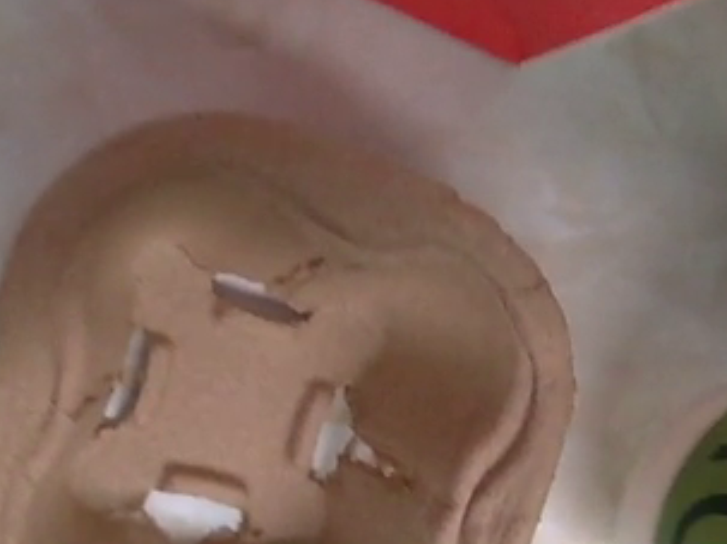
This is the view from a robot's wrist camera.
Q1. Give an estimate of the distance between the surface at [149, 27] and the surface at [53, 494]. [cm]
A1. approx. 9.8 centimeters

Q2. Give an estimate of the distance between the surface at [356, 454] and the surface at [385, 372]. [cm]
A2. approx. 1.9 centimeters

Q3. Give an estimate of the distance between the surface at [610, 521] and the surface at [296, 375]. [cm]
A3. approx. 9.4 centimeters

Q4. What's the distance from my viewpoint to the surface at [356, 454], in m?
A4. approx. 0.202 meters

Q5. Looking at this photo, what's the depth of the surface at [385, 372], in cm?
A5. approx. 20.5 centimeters

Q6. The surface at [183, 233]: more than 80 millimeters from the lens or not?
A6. yes

